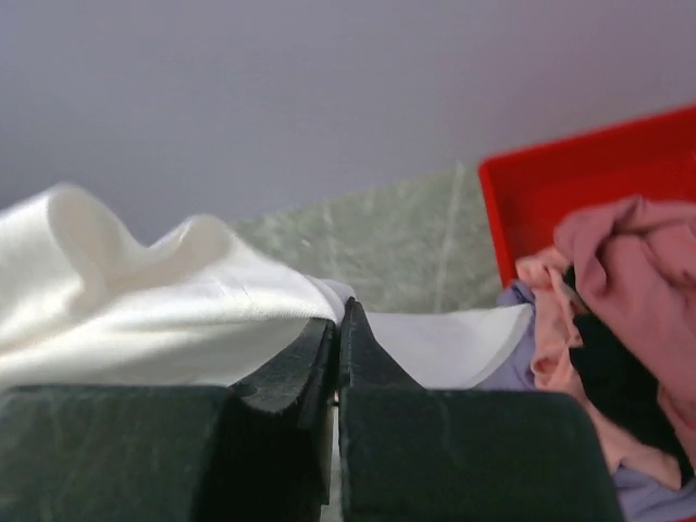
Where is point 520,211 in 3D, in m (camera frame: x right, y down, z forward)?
(0.232, -0.067, 0.605)

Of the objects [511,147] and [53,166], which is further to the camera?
[53,166]

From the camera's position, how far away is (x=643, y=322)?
12.38 inches

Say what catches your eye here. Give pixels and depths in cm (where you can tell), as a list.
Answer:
- white t-shirt [143,306]
- pink t-shirt [642,262]: 37.3 cm

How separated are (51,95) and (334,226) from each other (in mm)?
454

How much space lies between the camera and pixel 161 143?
67.4cm

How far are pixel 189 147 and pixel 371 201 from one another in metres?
0.307

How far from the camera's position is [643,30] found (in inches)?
20.23

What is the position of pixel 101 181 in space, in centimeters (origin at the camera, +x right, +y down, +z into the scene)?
(-45.0, -13.7, 74.7)

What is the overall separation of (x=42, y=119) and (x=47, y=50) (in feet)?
0.430

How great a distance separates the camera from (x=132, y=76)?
0.575 metres

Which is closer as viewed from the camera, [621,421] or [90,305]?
[90,305]

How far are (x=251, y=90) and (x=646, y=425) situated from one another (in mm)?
581

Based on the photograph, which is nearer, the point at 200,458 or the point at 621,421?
the point at 200,458

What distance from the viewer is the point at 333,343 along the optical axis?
0.107m

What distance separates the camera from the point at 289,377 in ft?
0.268

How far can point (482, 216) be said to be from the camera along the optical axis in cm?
63.2

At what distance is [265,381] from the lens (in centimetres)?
8.0
